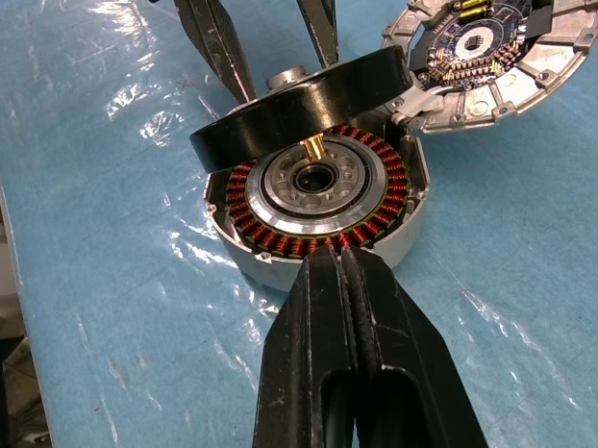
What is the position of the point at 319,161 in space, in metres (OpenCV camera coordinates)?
(0.009, -0.028, 0.168)

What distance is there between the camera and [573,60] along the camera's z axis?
0.14m

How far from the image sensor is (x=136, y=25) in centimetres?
33.6

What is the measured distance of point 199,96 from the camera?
27.2cm

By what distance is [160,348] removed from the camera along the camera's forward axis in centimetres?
18.0

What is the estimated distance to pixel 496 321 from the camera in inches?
6.46

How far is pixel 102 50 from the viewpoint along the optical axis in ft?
1.06

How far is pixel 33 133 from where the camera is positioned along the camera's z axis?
27.9 cm

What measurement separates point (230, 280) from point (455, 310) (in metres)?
0.11

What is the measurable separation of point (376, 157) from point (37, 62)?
0.33 metres

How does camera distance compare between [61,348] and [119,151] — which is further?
[119,151]

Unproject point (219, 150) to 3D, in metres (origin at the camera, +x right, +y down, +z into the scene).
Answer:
(-0.029, -0.027, 0.137)

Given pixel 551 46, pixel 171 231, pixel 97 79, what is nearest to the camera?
pixel 551 46

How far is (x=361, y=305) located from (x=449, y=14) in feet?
0.57

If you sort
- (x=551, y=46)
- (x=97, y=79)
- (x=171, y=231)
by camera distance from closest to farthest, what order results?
(x=551, y=46) < (x=171, y=231) < (x=97, y=79)

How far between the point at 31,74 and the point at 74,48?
0.04 m

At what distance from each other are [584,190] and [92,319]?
259 mm

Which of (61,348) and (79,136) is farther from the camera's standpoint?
(79,136)

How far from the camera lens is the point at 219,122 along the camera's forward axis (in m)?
0.13

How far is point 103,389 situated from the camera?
0.17 meters

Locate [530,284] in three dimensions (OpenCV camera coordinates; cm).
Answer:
(10.4, 2.7, 17.0)

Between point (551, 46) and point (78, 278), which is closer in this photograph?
point (551, 46)

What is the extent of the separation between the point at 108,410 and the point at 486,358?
16.7cm
